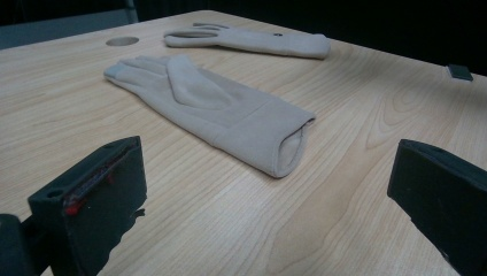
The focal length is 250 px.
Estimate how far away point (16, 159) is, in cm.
18.3
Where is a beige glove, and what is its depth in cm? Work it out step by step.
Pixel: (301, 45)
Endpoints: (166, 33), (329, 46)
Apparent span = sqrt((329 - 166)^2 + (46 - 33)^2) = 164 px
Physical span ≈ 24.6 cm
Distance = focal length * physical span / apparent span = 250 * 24.6 / 164 = 37.5 cm
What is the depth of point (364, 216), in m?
0.150
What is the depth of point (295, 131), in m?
0.214
